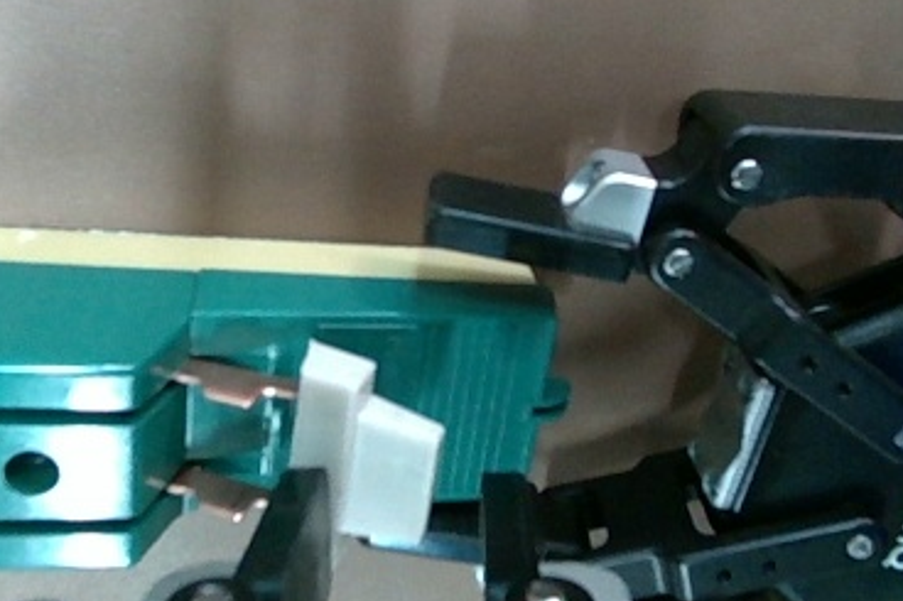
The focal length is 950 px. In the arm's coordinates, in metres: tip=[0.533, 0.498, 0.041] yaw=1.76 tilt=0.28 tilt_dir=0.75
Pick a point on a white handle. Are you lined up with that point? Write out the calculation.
White handle: pixel (371, 447)
Going straight down, the gripper lands at: (400, 538)
Offset right in the image ≈ -0.005 m
Offset up in the image ≈ 0.022 m
Image right, in the arm's axes = (cos(yaw), sin(yaw)) = (cos(1.76), sin(1.76)) = (-0.188, 0.982)
Image up, in the arm's axes = (-sin(yaw), cos(yaw)) = (-0.982, -0.188)
Move = offset right × image right + offset up × image up = -0.005 × (-0.188, 0.982) + 0.022 × (-0.982, -0.188) = (-0.021, -0.009) m
New position = tip + move = (0.533, 0.498) + (-0.021, -0.009) = (0.512, 0.489) m
Length of the move = √((-0.021)² + (-0.009)²) = 0.023 m
Lined up (within 0.02 m)? 0.023 ≥ 0.02, so no
